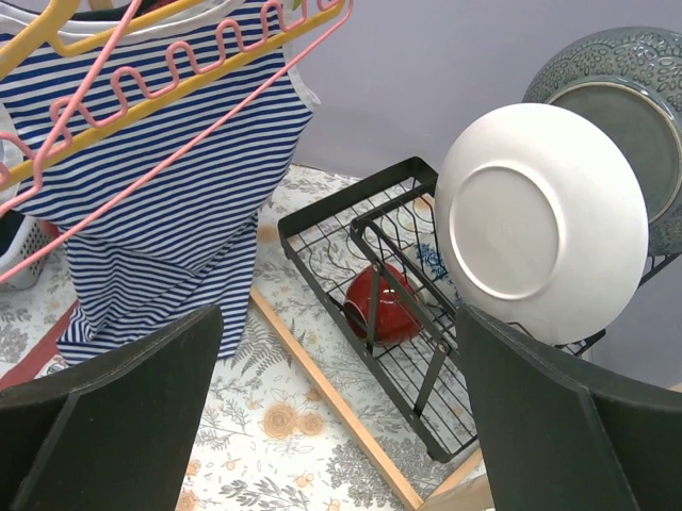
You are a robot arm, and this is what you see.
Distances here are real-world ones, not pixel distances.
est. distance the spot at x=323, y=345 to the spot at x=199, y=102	354 millimetres
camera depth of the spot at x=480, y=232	358 millimetres
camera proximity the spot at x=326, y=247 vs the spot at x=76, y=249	The spot at x=76, y=249
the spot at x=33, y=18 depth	321 millimetres
